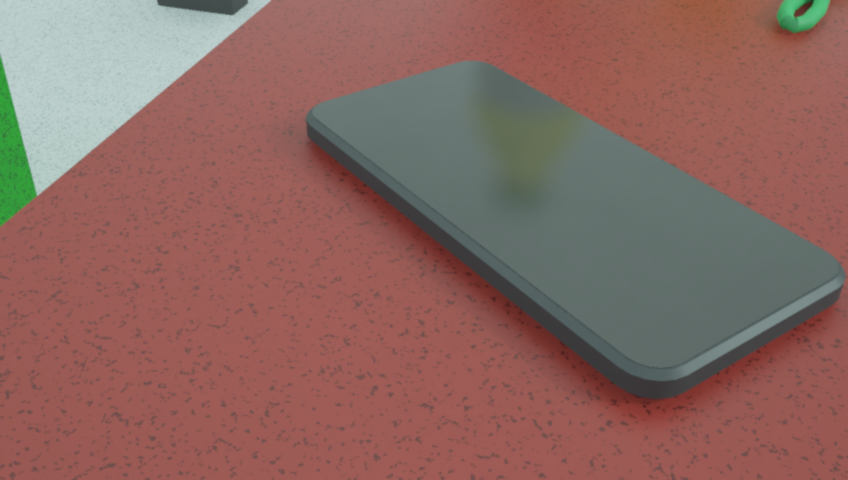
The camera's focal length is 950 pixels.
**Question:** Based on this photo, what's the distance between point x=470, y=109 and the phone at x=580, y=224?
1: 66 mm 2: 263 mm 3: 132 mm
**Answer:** 1

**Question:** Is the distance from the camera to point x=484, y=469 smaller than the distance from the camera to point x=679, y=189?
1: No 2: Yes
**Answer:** 2

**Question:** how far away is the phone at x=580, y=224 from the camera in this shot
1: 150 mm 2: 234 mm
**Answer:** 2

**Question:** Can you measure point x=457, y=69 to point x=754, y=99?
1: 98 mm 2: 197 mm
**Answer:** 1

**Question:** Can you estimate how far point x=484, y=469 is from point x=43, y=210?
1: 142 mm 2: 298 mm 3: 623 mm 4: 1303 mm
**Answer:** 1

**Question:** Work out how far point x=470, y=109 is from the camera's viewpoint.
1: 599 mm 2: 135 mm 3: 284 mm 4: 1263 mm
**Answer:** 3

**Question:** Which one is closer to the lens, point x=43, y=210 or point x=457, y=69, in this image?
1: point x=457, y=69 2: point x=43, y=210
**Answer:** 2

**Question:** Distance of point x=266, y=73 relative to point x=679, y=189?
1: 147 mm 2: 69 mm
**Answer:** 1

